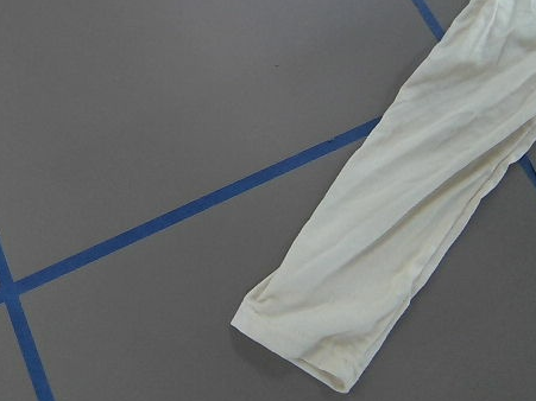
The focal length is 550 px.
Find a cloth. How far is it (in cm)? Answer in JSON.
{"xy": [503, 71], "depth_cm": 46.1}
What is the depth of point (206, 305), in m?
0.398
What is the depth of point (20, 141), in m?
0.431
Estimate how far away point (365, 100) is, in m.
0.454
